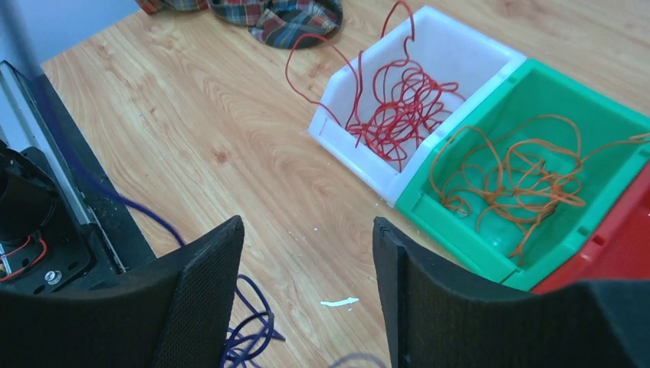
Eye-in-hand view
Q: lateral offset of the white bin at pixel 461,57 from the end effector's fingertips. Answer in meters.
Roughly 0.152 meters to the right for the white bin at pixel 461,57.
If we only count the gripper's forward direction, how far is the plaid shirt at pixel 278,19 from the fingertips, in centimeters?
38.5 centimeters forward.
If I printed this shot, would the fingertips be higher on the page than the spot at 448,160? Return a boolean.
False.
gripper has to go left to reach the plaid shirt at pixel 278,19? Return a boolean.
true
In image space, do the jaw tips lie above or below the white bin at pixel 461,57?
The jaw tips appear below the white bin at pixel 461,57 in the frame.
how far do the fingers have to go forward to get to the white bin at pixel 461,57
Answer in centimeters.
That'd be 24.1 centimeters.
